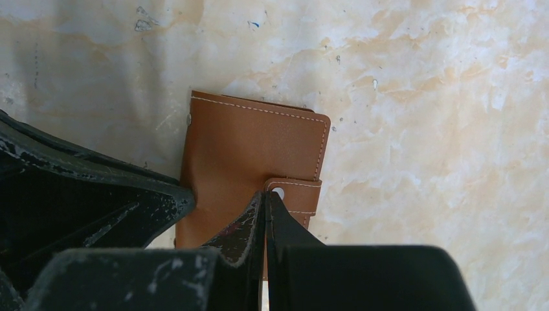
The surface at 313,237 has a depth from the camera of 0.085 m.
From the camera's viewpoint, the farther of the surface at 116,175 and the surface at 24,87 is the surface at 24,87.
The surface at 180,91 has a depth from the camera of 0.154 m.
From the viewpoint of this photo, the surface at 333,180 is 0.188 m away.
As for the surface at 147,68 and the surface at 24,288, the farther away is the surface at 147,68.
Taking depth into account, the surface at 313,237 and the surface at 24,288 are 0.092 m apart.
